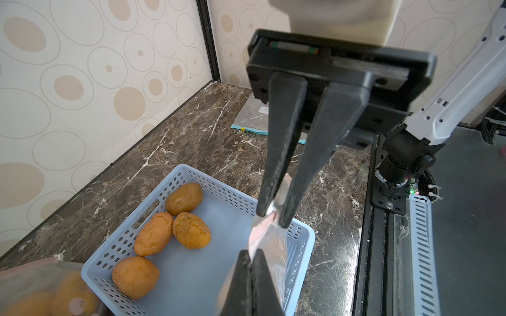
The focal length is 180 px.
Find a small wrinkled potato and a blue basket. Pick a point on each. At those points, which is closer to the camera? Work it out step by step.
Small wrinkled potato: pixel (185, 199), depth ≈ 40.7 cm
Blue basket: pixel (194, 270), depth ≈ 36.3 cm
Comparison: 36.3 < 40.7
Closer: blue basket
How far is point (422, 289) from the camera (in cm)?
32.2
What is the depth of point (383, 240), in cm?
38.1
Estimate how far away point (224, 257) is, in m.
0.374
